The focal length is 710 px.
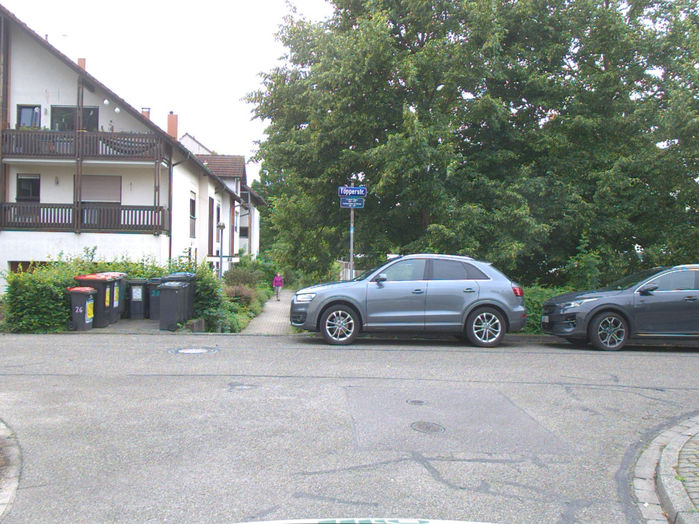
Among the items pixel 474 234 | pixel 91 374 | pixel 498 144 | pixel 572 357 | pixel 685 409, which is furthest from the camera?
pixel 498 144

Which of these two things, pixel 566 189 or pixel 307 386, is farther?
pixel 566 189

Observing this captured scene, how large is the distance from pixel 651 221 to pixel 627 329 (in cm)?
572

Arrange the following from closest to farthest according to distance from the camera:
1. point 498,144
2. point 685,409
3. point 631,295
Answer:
point 685,409 < point 631,295 < point 498,144

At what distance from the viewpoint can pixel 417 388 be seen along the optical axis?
829 centimetres

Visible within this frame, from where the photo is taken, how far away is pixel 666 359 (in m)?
11.1

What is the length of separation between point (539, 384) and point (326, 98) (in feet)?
28.1

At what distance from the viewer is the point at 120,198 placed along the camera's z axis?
29.6 metres

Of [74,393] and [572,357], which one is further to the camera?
[572,357]

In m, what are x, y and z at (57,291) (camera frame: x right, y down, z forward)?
(-5.97, 0.57, 14.32)

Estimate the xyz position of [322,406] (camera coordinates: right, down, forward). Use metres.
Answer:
(-0.27, 1.40, 7.18)

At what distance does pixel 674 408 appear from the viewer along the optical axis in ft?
24.9

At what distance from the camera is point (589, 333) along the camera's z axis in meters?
12.5

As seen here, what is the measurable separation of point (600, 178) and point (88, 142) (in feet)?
65.3

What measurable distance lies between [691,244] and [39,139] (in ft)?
78.8

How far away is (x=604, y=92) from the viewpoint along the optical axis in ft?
56.3

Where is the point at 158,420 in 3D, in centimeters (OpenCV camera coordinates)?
(-177, 140, 651)

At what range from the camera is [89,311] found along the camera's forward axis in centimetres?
1445

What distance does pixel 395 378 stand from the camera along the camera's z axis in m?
8.94

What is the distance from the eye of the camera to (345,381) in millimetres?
8676

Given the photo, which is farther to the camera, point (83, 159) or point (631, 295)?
point (83, 159)

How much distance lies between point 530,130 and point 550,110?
652mm

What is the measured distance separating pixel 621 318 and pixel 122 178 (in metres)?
22.7
